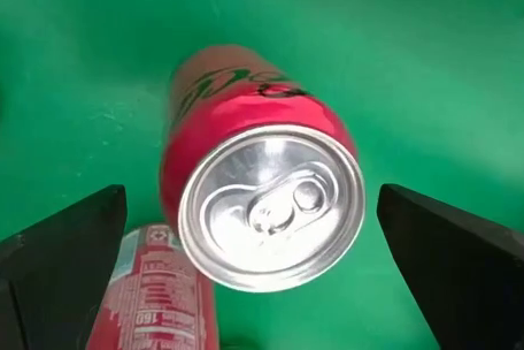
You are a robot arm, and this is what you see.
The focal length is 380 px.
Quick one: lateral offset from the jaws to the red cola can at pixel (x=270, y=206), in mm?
Right 2 mm.
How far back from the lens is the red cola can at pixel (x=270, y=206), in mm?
104 mm.
